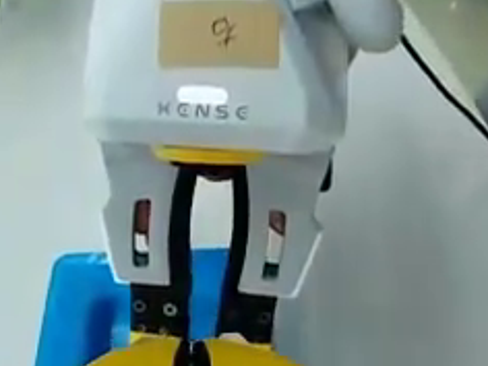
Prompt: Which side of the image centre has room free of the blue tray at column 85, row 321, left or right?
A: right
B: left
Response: A

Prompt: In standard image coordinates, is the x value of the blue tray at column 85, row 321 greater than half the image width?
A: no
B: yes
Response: A

